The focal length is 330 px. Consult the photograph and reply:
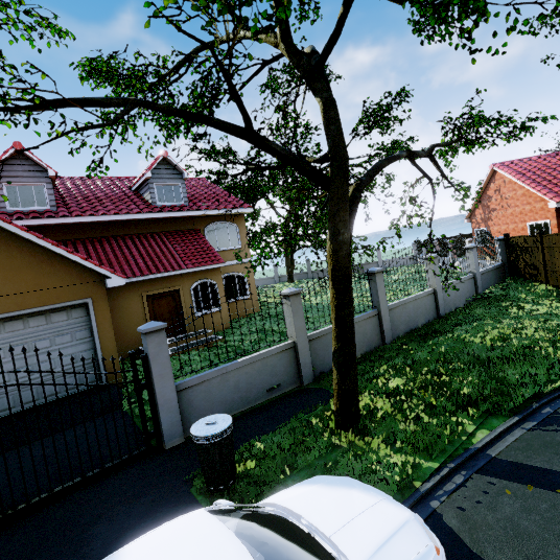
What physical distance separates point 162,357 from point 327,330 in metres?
4.75

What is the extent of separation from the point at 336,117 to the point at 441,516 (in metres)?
6.65

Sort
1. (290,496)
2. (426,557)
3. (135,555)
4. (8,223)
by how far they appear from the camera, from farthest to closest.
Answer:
(8,223) → (290,496) → (426,557) → (135,555)

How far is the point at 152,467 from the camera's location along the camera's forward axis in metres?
6.24

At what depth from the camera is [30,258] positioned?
900cm

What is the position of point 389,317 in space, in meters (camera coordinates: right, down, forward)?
(3.68, 1.23, 11.33)

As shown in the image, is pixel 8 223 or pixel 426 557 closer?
pixel 426 557

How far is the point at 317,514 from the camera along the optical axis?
3438mm

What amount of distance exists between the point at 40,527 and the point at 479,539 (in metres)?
6.04

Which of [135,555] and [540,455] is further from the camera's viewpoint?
[540,455]

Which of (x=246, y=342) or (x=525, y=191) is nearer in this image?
(x=246, y=342)

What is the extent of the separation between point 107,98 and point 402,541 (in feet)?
27.9

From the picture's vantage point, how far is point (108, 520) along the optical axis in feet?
16.6

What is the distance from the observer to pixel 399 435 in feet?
19.6

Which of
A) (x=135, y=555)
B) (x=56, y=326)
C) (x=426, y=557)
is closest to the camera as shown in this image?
(x=135, y=555)

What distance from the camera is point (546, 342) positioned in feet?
29.9

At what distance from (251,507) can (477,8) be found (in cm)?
838

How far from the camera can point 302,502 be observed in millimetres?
3666

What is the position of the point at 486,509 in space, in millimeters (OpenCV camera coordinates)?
(2604, 2882, 4328)

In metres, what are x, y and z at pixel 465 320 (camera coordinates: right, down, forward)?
(6.76, 1.44, 12.24)

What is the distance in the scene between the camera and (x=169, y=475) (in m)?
5.90

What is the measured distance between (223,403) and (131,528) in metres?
3.02

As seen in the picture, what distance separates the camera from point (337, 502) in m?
3.62
